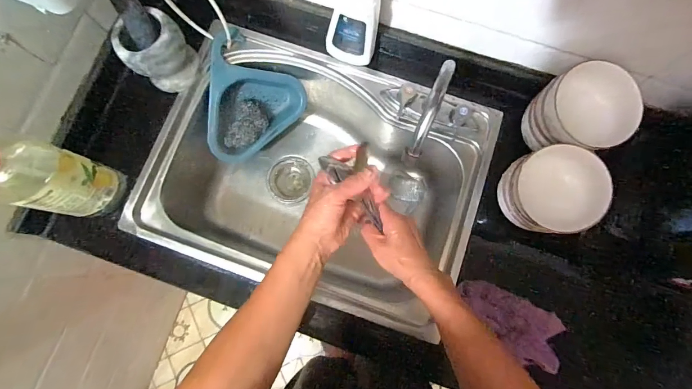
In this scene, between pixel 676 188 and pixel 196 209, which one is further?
pixel 196 209

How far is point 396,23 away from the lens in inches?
24.86

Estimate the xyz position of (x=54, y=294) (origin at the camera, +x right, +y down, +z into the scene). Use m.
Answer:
(-0.594, 0.204, 0.730)

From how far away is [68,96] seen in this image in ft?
2.006

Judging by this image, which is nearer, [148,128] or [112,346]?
[148,128]

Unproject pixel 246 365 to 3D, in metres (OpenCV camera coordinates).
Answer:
(-0.096, 0.165, 0.347)

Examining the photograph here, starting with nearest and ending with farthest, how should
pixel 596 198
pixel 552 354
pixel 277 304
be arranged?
pixel 277 304, pixel 596 198, pixel 552 354

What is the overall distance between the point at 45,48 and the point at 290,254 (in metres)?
0.523

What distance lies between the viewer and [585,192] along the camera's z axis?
52.3 cm

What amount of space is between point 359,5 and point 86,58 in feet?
1.574

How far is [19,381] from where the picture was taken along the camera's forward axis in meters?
0.692

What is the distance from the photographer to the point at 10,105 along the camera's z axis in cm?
53.2

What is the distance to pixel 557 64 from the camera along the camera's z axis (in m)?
0.571

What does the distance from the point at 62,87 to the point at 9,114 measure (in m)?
0.093

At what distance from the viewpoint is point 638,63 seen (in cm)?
53.4

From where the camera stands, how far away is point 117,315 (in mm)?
938

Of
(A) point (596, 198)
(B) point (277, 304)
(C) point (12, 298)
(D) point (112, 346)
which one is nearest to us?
(B) point (277, 304)

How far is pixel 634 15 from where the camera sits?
1.555 ft

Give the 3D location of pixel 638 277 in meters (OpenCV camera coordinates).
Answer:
(0.483, 0.138, 0.593)

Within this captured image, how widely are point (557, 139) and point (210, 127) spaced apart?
610 mm

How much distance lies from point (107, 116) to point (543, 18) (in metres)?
0.760

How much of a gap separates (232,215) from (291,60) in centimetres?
36.4

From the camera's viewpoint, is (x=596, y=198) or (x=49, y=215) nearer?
(x=596, y=198)
